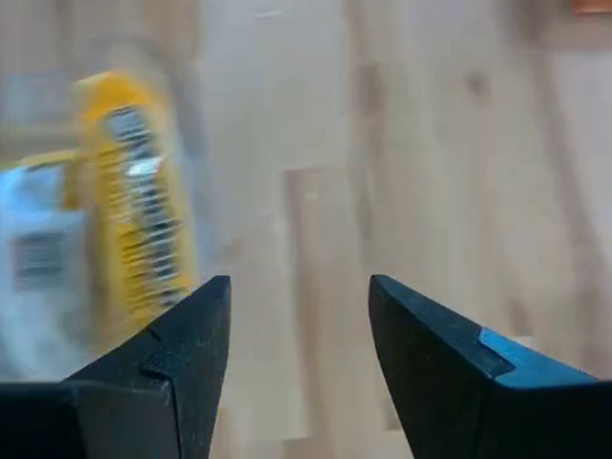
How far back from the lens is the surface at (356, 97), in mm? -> Maybe 264 millimetres.
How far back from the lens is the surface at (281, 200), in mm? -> Maybe 253 millimetres.
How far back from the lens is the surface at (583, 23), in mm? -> Maybe 277 millimetres.
